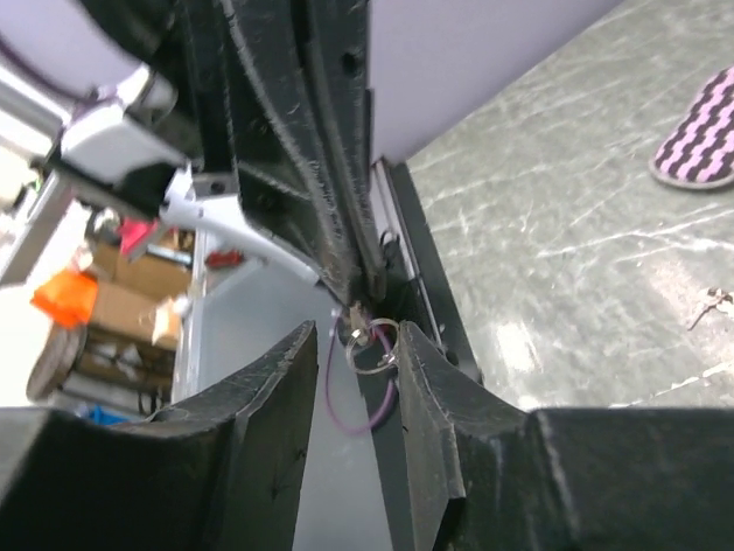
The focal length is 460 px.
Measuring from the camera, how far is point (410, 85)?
726 mm

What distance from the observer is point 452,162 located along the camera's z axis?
719 mm

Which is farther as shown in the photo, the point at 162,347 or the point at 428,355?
the point at 162,347

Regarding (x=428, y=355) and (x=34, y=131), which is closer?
(x=428, y=355)

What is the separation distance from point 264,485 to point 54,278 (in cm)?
252.5

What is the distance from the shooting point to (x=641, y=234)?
0.484m

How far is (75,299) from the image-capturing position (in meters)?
2.155

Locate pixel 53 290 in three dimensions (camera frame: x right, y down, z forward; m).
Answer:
(-1.444, 0.067, 2.112)

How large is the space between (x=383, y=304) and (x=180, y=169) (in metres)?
0.314

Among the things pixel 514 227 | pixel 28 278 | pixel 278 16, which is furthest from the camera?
pixel 28 278

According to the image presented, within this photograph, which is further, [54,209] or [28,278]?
[28,278]

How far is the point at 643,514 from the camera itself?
30 millimetres

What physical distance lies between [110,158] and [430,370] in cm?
40.1

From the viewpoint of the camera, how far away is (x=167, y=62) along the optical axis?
240 mm

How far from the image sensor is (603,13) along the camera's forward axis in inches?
26.65

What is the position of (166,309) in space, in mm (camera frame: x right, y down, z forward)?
(-1061, 182, 2436)

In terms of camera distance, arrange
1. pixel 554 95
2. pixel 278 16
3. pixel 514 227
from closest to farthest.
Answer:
1. pixel 278 16
2. pixel 514 227
3. pixel 554 95

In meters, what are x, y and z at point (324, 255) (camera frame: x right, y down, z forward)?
(-0.014, -0.007, 0.154)

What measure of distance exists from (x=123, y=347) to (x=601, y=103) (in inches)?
91.57

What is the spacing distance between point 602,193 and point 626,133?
0.084m

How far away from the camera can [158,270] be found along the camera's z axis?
8.045 ft

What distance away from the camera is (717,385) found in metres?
0.386

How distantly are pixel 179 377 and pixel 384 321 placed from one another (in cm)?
53.1
